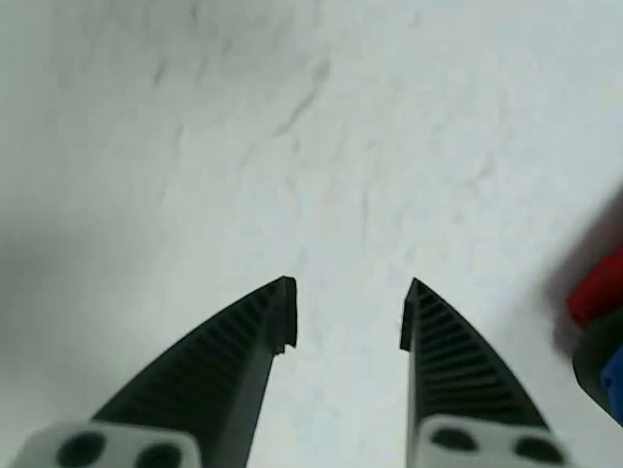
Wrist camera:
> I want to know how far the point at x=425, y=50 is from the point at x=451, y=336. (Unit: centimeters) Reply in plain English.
A straight line from the point at x=425, y=50 to the point at x=451, y=336 would be 17.1cm long.
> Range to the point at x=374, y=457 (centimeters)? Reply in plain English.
The point at x=374, y=457 appears at a camera distance of 25.2cm.
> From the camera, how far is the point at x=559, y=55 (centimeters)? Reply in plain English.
Measured from the camera, the point at x=559, y=55 is 23.9cm away.
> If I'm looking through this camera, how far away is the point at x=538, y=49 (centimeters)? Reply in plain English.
The depth of the point at x=538, y=49 is 23.7cm.
